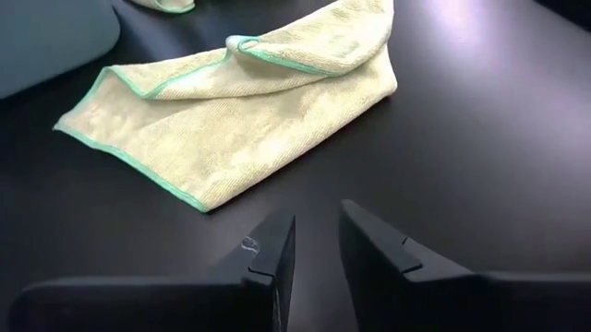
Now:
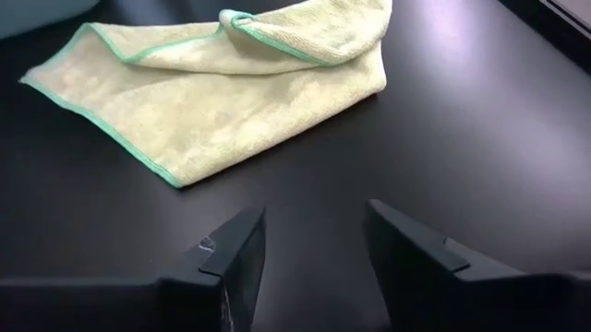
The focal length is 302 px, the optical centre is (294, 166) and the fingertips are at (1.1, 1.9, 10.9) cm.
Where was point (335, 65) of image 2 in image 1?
[343, 75]
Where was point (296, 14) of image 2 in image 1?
[300, 29]
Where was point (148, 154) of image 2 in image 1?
[174, 183]
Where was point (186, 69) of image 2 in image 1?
[201, 97]
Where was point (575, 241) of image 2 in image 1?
out of view
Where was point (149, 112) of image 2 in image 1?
[171, 143]
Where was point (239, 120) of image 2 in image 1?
[256, 140]
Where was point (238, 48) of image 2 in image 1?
[247, 70]
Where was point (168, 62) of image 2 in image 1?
[183, 92]
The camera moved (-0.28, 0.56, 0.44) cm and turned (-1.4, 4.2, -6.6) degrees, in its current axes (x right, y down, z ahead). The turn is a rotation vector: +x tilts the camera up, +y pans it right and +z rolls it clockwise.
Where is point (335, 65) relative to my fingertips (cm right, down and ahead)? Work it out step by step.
Same point in image 1: (343, 75)
Lens distortion: small
Without the rotation = (343, 75) rotated by (1.4, -4.2, 6.6) degrees = (331, 73)
Disparity in y = 73 - 65 = 8 px, too small to triangulate
Estimated depth ≈ 29.2 cm
Right of the camera = (x - centre x) × depth / focal length = (335 - 294) × 29.2 / 302 = 4.0 cm
Down from the camera = (y - centre y) × depth / focal length = (65 - 166) × 29.2 / 302 = -9.8 cm
Offset = (right, down, depth) - fingertips = (4.0, -9.8, 29.2) - (1.1, 1.9, 10.9) = (2.9, -11.7, 18.3) cm
Is that point where the fingertips would close? no
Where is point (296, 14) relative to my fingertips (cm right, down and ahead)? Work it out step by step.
Same point in image 1: (300, 29)
Lens distortion: small
Without the rotation = (300, 29) rotated by (1.4, -4.2, 6.6) degrees = (294, 20)
Disparity in y = 20 - 14 = 6 px, too small to triangulate
Estimated depth ≈ 30.6 cm
Right of the camera ≈ 0.3 cm
Down from the camera ≈ -15.6 cm
Offset = (right, down, depth) - fingertips = (0.3, -15.6, 30.6) - (1.1, 1.9, 10.9) = (-0.8, -17.5, 19.7) cm
Is that point where the fingertips would close? no
